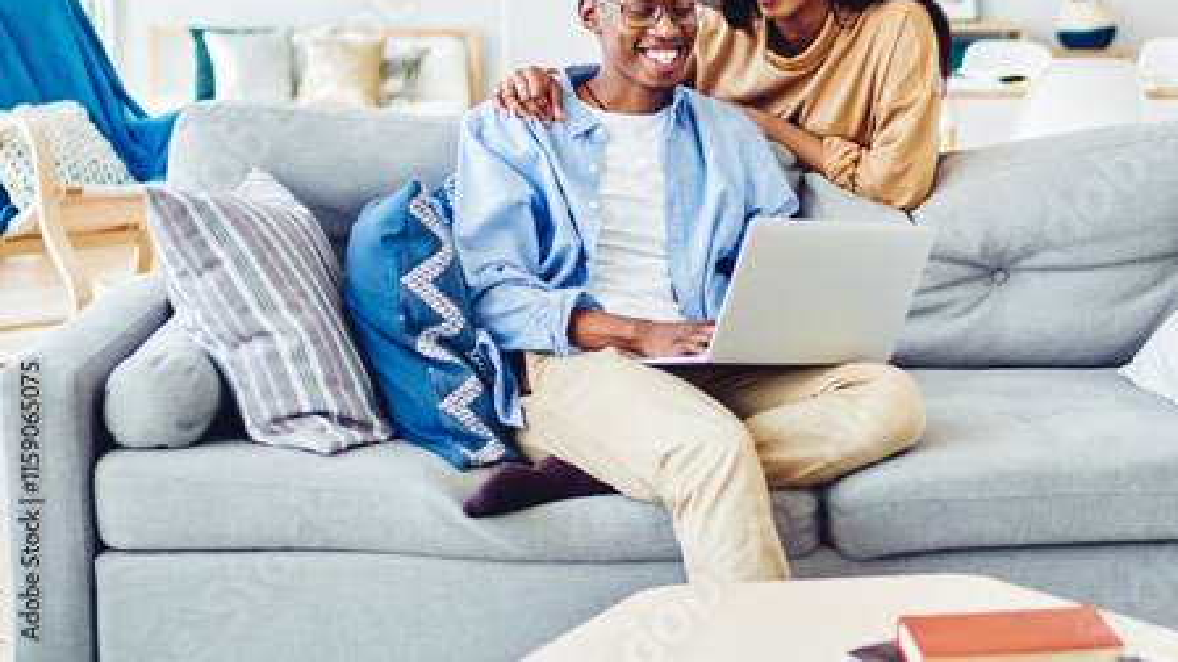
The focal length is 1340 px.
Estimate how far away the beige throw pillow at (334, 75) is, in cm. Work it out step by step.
Endpoints: (301, 72), (381, 72)
True span ≈ 32.2 cm
Span in the image = 381 - 301 = 80 px
Depth = focal length · true span / span in the image = 1340 · 32.2 / 80 = 539.4 cm
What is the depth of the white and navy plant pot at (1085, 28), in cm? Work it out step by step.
Endpoints: (1054, 25), (1117, 25)
True span ≈ 27.6 cm
Span in the image = 1117 - 1054 = 63 px
Depth = focal length · true span / span in the image = 1340 · 27.6 / 63 = 587.0 cm
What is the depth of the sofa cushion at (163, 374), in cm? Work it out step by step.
Endpoints: (115, 443), (209, 357)
True span ≈ 15.3 cm
Span in the image = √((209 - 115)² + (443 - 357)²) = 127 px
Depth = focal length · true span / span in the image = 1340 · 15.3 / 127 = 161.4 cm
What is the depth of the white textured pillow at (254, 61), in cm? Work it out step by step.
Endpoints: (210, 61), (292, 61)
True span ≈ 32.4 cm
Span in the image = 292 - 210 = 82 px
Depth = focal length · true span / span in the image = 1340 · 32.4 / 82 = 529.5 cm
